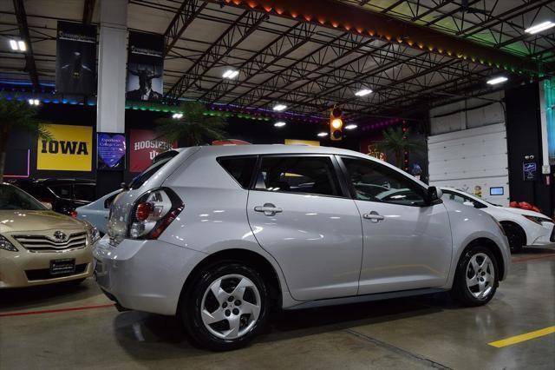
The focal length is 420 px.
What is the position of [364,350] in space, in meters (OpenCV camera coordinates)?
(0.63, 1.19, 3.00)

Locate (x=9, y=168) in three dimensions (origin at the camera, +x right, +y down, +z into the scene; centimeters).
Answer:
(-1346, -81, 2094)

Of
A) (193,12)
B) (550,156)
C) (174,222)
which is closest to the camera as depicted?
(174,222)

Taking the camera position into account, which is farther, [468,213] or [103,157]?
[103,157]

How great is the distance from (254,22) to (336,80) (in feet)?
27.7

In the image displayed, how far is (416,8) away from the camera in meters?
14.3

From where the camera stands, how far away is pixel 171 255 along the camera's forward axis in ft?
9.18

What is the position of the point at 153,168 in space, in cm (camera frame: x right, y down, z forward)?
(-100, -13, 338)

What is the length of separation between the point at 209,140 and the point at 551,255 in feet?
50.8

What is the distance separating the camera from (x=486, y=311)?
406cm

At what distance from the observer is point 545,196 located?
19281 millimetres

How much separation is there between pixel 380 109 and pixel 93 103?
18.4 meters

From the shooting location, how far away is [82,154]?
22594mm

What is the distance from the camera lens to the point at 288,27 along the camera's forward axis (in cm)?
1619

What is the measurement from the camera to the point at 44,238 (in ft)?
14.8

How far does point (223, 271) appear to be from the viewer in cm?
295

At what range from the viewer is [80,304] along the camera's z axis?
14.8 ft

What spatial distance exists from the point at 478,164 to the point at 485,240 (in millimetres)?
21409

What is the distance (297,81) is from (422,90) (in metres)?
7.29

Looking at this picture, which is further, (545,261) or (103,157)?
(103,157)

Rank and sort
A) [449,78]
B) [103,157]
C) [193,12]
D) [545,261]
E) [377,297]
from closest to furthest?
[377,297] < [545,261] < [103,157] < [193,12] < [449,78]

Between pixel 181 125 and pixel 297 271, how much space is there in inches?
591
